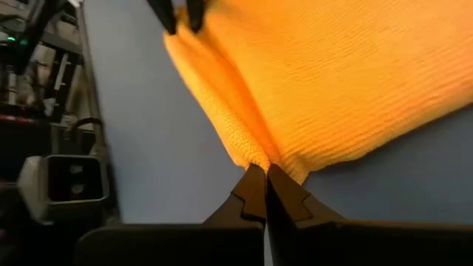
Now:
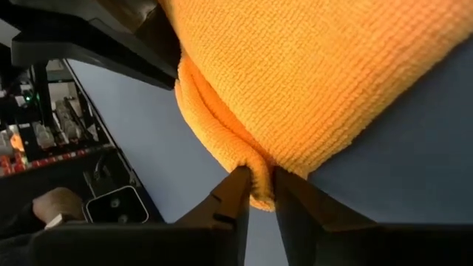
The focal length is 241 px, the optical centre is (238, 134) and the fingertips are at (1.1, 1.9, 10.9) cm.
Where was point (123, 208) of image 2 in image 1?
[82, 177]
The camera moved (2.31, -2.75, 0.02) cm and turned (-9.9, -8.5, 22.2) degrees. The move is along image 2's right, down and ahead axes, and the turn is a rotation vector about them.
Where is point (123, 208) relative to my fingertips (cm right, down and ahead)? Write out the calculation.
In image 1: (82, 177)
Lens distortion: small
Corrected for the turn = (82, 177) rotated by (9.9, 8.5, -22.2) degrees = (149, 178)
Parallax in y = 178 − 208 = -30 px
Pixels from centre = 178 − 134 = 44 px
Depth = (focal length × move down − pixels from centre × move ahead) / parallax = (241 × (-2.75) − 44 × 0.02) / (-30) = (-662.75 − 0.88) / (-30) = -663.63 / (-30) = 22.1 cm
Right of the camera = (x − centre x) × depth / focal length = (123 − 238) × 22.1 / 241 = -10.5 cm
Down from the camera = (y − centre y) × depth / focal length = (208 − 134) × 22.1 / 241 = 6.8 cm
From the fingertips = (right, down, depth) − fingertips = (-10.5, 6.8, 22.1) − (1.1, 1.9, 10.9) = (-11.6, 4.9, 11.2) cm
Between the fingers? no
